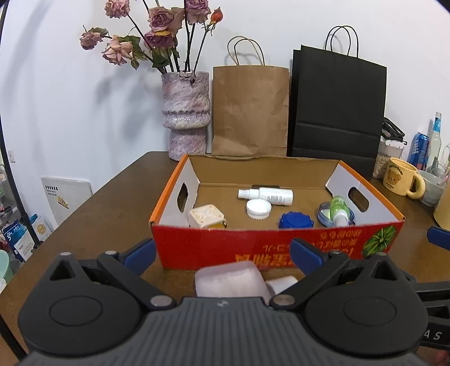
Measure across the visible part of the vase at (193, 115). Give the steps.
Real size ≈ 12.5 cm
Edges: (162, 116), (210, 115)
Apparent size = √((210 - 162)² + (116 - 115)²) = 48 px
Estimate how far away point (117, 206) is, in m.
0.363
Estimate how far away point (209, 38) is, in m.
0.500
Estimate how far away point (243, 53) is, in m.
0.510
